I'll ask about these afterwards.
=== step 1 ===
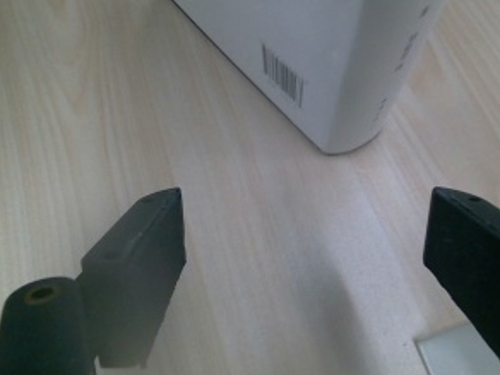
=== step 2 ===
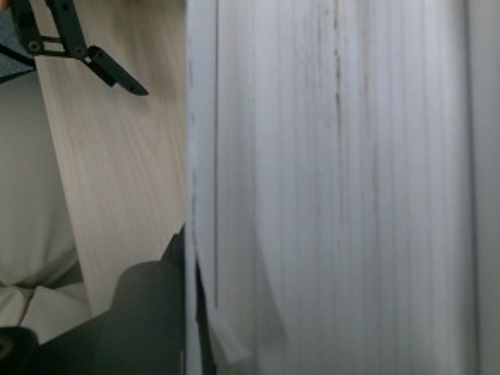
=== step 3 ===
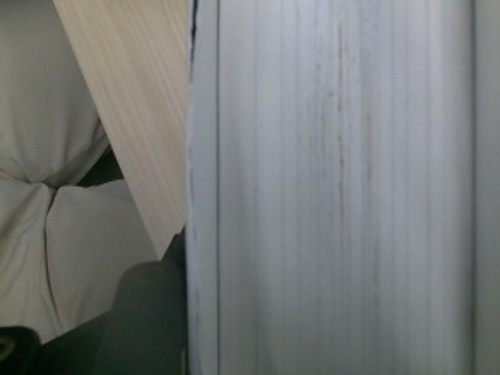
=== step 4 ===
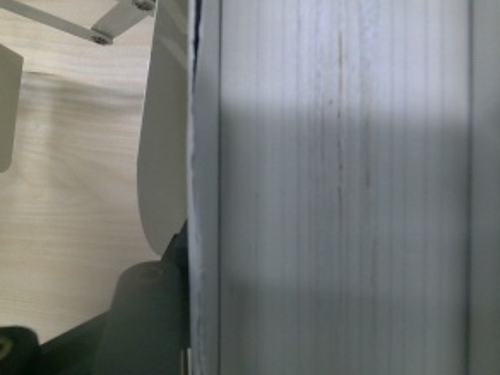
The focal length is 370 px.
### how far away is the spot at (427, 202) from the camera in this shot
approx. 2.4 in

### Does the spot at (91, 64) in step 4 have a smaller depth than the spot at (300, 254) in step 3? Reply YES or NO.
NO

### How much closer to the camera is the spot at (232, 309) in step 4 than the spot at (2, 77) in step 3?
13.1 in

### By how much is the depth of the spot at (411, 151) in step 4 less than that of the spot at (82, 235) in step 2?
8.0 in

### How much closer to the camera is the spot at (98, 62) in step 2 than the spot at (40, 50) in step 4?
1.7 in

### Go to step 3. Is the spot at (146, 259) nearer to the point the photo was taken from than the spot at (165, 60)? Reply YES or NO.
NO

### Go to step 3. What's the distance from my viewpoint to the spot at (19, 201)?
approx. 15.8 in

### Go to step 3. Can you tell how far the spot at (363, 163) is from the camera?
approx. 2.4 in

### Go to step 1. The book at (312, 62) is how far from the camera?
approx. 5.2 in

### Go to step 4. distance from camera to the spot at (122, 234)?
approx. 10.3 in

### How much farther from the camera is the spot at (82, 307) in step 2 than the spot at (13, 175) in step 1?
8.1 in

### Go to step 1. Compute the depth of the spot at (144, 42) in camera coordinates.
approx. 8.4 in

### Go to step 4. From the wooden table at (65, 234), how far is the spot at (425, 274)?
approx. 10.1 in

